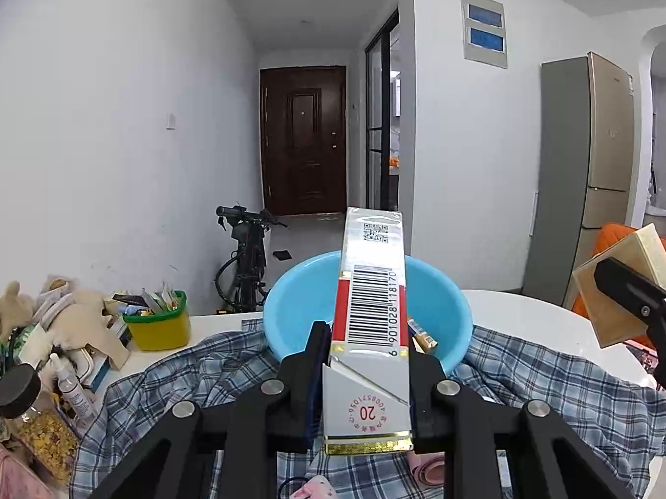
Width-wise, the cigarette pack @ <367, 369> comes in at 2.2 cm.
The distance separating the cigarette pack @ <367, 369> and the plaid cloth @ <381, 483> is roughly 31.8 cm.
